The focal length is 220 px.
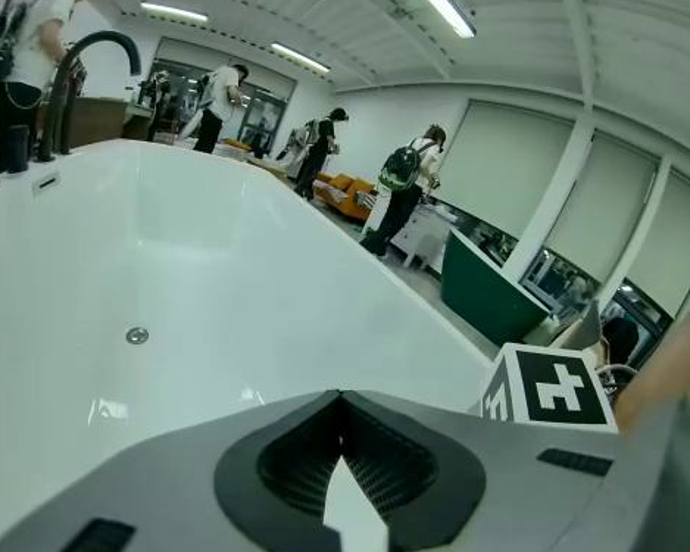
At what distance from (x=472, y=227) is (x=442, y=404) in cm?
317.4

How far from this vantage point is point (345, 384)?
1.276ft

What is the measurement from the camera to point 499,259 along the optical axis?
2941 mm

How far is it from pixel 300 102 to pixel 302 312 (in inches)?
242.73

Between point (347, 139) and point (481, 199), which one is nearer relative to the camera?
point (481, 199)

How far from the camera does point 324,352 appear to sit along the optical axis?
44.2 centimetres

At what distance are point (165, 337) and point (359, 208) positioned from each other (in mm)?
3233

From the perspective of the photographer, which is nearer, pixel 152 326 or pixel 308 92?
pixel 152 326

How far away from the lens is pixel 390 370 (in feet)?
1.077

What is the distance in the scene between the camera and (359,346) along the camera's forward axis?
1.246ft

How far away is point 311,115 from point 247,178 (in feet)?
17.626

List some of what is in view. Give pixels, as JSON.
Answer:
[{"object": "dark faucet", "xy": [55, 105]}]

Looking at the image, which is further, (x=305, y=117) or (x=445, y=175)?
(x=305, y=117)

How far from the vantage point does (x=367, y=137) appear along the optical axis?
4.076 metres

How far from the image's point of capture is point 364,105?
4.155 meters

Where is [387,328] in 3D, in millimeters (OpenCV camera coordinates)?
(68, 84, 345)

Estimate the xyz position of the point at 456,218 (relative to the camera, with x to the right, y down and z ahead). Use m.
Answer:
(1.418, -0.734, 2.626)

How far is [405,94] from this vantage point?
339.7 cm
